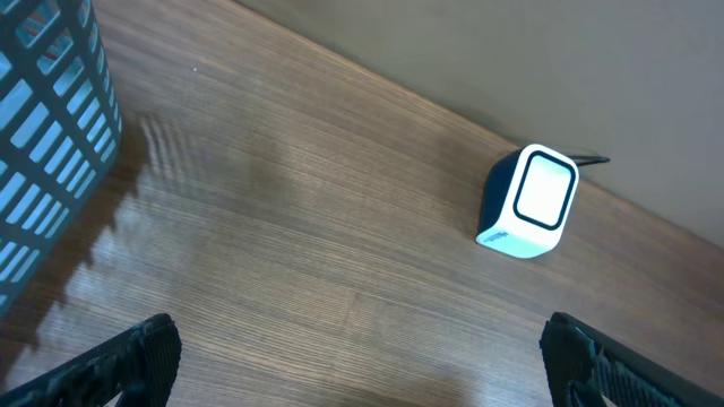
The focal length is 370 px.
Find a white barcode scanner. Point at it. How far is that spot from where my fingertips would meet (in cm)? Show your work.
Where the fingertips would meet: at (358, 334), depth ≈ 9.5 cm
White barcode scanner: at (532, 184), depth ≈ 42.6 cm
Forward = object depth - fingertip depth = 42.6 - 9.5 = 33.1 cm
Right of the fingertips ≈ 19.9 cm
Down from the fingertips ≈ -5.6 cm
Total distance = √(forward² + right² + down²) = √(33.1² + 19.9² + (-5.6)²) = 39.0 cm
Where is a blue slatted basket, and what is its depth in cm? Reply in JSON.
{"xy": [59, 106], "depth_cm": 22.0}
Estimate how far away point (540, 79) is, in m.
0.43
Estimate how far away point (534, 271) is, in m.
0.49
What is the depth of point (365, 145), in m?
0.46
